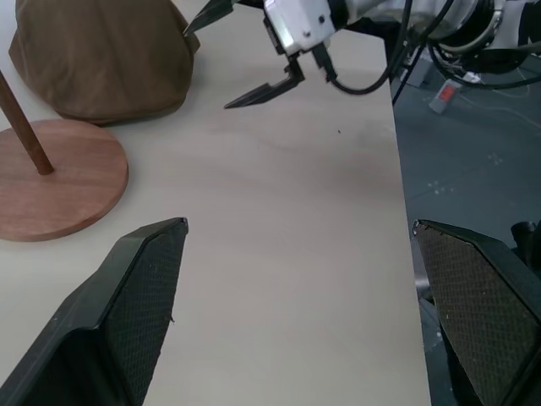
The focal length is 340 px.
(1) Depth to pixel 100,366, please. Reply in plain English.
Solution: Pixel 100,366 appears at a camera distance of 0.060 m.
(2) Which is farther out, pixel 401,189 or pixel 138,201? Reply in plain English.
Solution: Between pixel 401,189 and pixel 138,201, the object deeper in the scene is pixel 401,189.
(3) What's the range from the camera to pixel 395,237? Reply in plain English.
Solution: Pixel 395,237 lies at roughly 0.341 m from the camera.
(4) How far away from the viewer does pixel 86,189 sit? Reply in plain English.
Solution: The depth of pixel 86,189 is 0.304 m.
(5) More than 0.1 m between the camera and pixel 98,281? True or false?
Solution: False.
